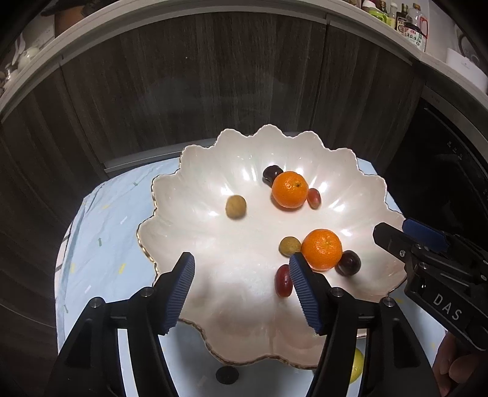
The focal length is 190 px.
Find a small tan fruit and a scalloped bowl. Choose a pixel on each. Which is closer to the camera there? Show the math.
Small tan fruit: at (236, 205), depth ≈ 22.2 cm
Scalloped bowl: at (232, 304), depth ≈ 16.7 cm
Compare the depths: 16.7 < 22.2
Closer to the camera: scalloped bowl
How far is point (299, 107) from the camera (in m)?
0.405
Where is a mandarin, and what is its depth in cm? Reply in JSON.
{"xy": [321, 250], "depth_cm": 17.3}
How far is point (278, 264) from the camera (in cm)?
19.9
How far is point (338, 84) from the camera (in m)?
0.351
